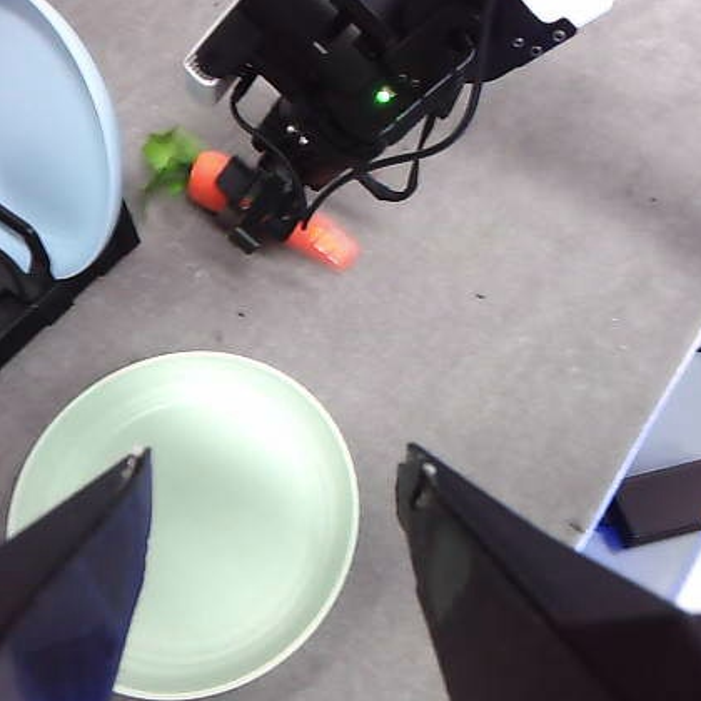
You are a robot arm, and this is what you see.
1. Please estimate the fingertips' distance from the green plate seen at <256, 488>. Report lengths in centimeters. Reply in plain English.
The green plate seen at <256, 488> lies roughly 33.0 centimeters from the fingertips.
